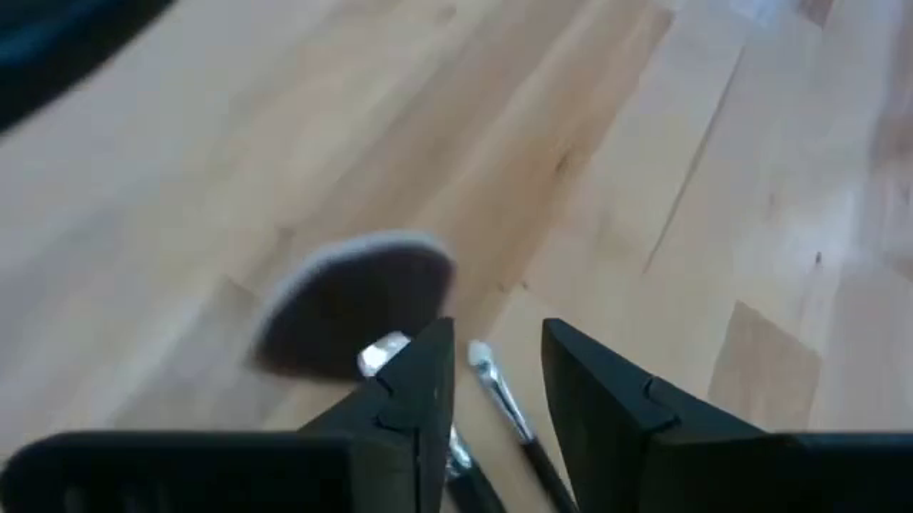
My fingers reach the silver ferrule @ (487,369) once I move 0 millimeters left, 37 millimeters down and 45 millimeters forward.
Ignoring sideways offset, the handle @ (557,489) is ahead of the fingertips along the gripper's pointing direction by 24 millimeters.
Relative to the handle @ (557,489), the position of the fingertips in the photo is higher.
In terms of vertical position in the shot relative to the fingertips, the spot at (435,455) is further down.
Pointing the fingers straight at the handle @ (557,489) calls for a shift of 23 millimeters right and 71 millimeters down.
